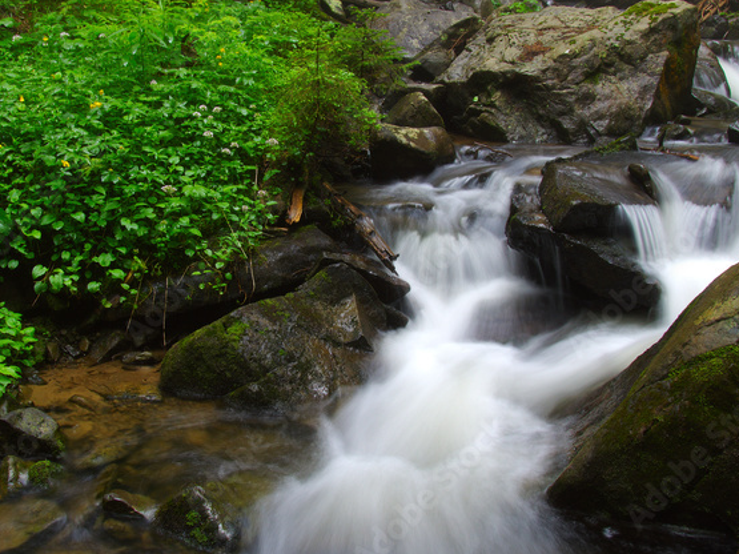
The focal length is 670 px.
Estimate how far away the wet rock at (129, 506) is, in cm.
388.7
